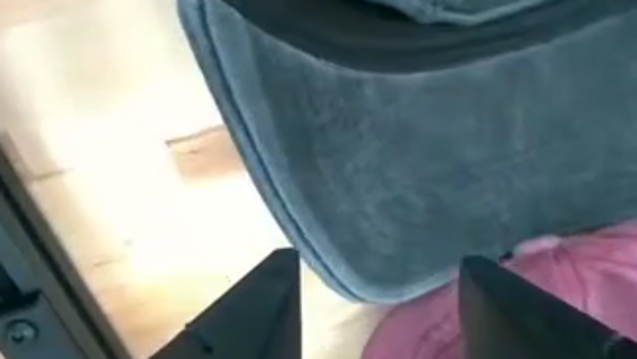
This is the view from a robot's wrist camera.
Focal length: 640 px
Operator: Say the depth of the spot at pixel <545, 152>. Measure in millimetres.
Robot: The spot at pixel <545, 152> sits 189 mm from the camera.
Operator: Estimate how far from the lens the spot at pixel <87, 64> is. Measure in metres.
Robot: The camera is separated from the spot at pixel <87, 64> by 0.172 m.
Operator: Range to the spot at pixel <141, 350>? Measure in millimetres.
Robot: The distance between the lens and the spot at pixel <141, 350> is 222 mm.
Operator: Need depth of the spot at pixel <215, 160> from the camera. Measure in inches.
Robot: The camera is separated from the spot at pixel <215, 160> by 7.4 in.
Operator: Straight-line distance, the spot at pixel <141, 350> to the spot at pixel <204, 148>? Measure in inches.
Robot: A straight line from the spot at pixel <141, 350> to the spot at pixel <204, 148> would be 3.2 in long.
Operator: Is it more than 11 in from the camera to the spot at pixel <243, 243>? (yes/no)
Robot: No.
